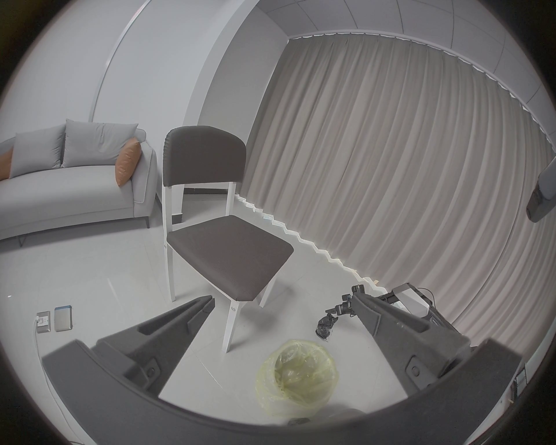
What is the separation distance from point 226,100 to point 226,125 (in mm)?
331

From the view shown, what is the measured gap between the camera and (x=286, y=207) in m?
1.926

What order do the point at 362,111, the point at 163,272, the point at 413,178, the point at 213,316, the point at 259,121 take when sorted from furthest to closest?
1. the point at 259,121
2. the point at 362,111
3. the point at 413,178
4. the point at 163,272
5. the point at 213,316

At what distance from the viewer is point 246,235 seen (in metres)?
0.605

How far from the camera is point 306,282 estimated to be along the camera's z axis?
113.9 centimetres

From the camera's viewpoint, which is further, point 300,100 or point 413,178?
point 300,100

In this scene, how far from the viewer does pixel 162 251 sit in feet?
2.842

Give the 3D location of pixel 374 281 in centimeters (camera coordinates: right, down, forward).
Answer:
(101.6, 60.6, 136.7)

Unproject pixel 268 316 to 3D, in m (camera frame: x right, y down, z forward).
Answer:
(-0.057, 0.518, 0.760)

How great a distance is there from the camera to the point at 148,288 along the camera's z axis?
0.606 meters

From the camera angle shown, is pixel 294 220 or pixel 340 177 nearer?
pixel 340 177

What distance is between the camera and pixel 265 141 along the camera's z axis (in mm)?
1936

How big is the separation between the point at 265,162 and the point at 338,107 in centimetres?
115.6

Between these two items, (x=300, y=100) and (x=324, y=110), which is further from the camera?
(x=300, y=100)

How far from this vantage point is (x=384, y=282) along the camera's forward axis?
4.212 ft

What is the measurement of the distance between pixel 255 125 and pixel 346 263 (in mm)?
2269

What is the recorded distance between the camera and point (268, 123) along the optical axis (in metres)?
1.901

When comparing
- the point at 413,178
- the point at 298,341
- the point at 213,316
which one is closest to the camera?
the point at 298,341

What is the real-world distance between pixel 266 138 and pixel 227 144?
1.669 m

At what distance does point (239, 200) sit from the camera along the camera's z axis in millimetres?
2335

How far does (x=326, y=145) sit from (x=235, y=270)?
1613mm

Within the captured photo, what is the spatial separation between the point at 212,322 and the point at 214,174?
0.680 meters

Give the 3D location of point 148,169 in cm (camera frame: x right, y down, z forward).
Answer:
(-88.2, -37.2, 78.1)
